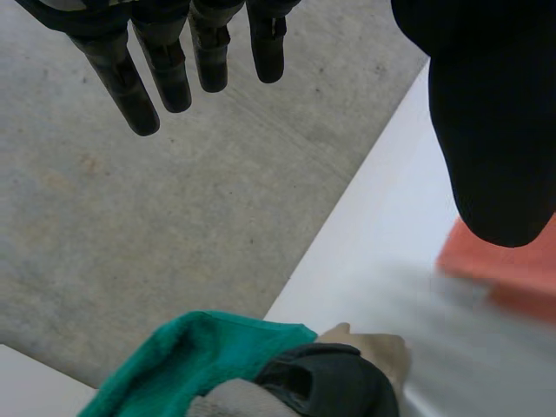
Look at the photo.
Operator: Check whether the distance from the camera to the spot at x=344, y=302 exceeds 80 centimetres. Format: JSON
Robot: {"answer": false}
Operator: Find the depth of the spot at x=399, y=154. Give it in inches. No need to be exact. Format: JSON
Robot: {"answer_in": 21}
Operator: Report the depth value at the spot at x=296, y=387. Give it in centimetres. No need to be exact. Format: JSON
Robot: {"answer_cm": 19}
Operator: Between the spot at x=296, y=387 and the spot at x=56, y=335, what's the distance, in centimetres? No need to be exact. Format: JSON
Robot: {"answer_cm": 56}
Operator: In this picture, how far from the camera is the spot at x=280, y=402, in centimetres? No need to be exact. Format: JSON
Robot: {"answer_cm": 18}
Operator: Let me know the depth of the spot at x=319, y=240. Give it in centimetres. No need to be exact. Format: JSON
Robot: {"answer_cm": 63}
